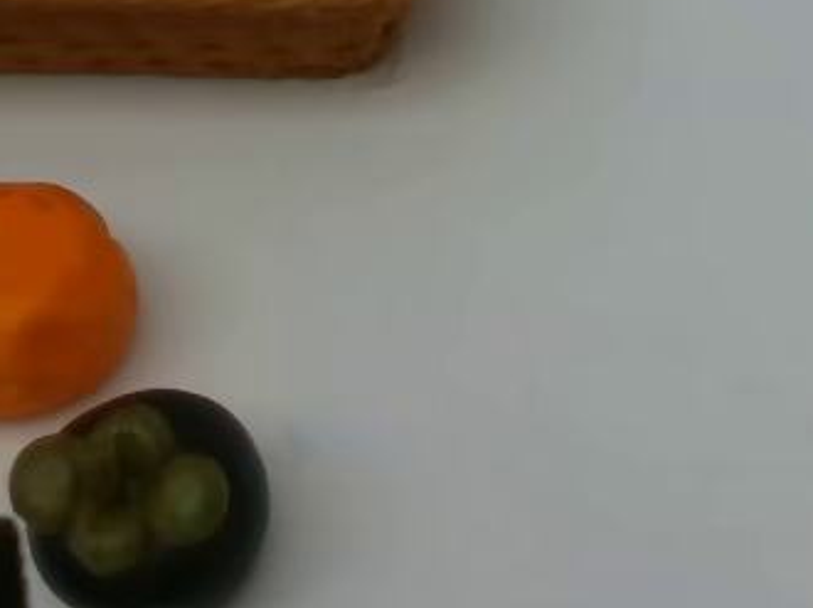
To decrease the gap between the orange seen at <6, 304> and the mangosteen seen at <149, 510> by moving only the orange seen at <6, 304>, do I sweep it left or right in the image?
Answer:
right
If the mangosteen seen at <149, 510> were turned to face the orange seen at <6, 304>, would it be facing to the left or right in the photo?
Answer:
left
